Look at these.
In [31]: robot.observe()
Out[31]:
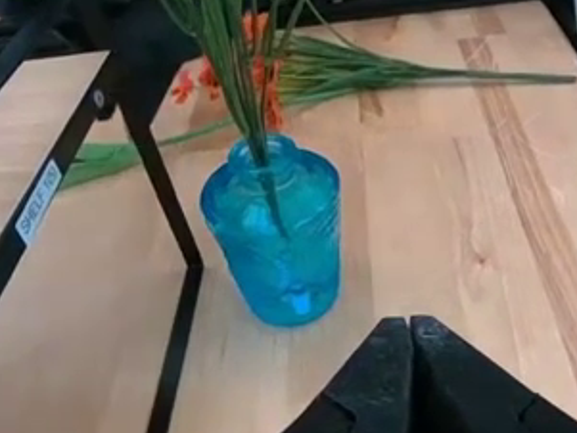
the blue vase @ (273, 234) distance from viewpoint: 30.0 centimeters.
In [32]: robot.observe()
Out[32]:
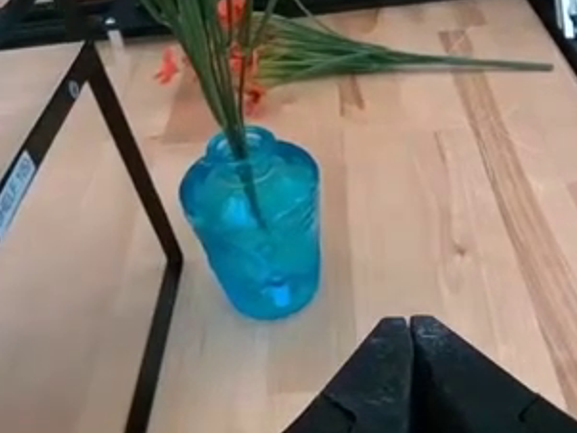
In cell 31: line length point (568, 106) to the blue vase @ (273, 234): 29.6 centimeters.
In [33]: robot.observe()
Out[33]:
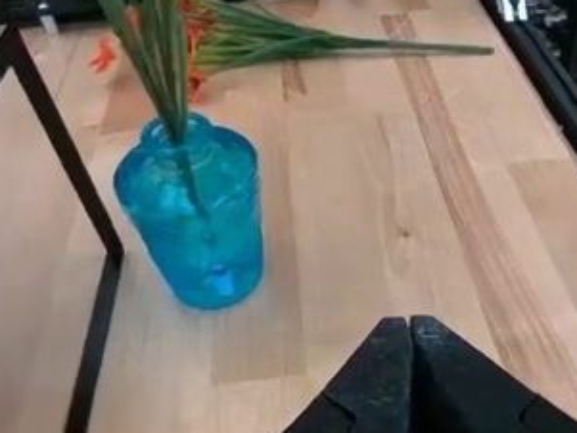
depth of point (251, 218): 32.2 centimeters.
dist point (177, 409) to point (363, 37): 38.0 centimeters.
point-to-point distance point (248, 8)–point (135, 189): 37.6 centimeters.
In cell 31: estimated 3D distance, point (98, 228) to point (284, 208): 19.5 centimeters.
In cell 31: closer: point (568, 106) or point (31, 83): Point (31, 83).
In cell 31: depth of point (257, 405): 31.2 centimeters.
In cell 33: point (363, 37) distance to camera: 55.7 centimeters.
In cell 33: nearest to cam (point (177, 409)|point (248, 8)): Point (177, 409).
